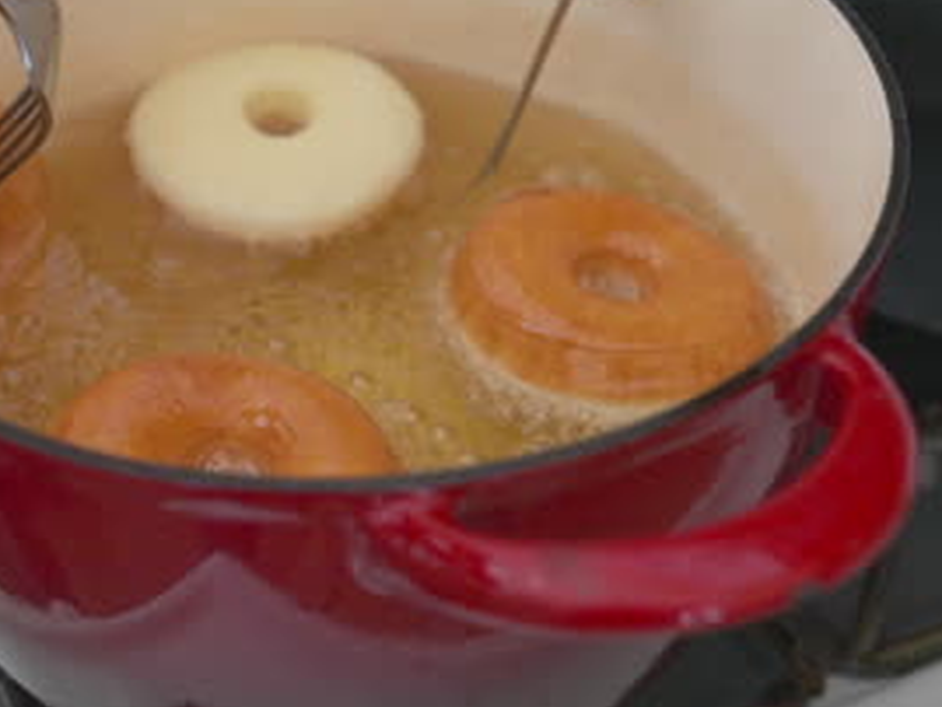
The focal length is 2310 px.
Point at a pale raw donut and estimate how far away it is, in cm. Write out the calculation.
Pixel: (278, 141)
Opposite edges: (131, 145), (421, 138)
Size in the image = sqrt((421 - 131)^2 + (145 - 138)^2) = 290 px
Actual size: about 8.8 cm
Distance = focal length * actual size / size in the image = 2310 * 8.8 / 290 = 70.1 cm
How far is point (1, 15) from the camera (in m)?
0.662
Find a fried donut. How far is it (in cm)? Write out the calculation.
Pixel: (229, 418)
Opposite edges: (71, 404), (383, 435)
Size in the image = sqrt((383 - 71)^2 + (435 - 404)^2) = 314 px
Actual size: about 7.6 cm
Distance = focal length * actual size / size in the image = 2310 * 7.6 / 314 = 55.9 cm
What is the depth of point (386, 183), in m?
0.695
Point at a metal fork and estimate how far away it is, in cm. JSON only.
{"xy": [36, 64], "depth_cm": 65.7}
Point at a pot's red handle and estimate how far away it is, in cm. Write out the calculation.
Pixel: (691, 558)
Opposite edges: (418, 586), (908, 474)
Size in the image = sqrt((908 - 418)^2 + (586 - 474)^2) = 503 px
Actual size: about 10.5 cm
Distance = focal length * actual size / size in the image = 2310 * 10.5 / 503 = 48.2 cm
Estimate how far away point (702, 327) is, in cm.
60.9
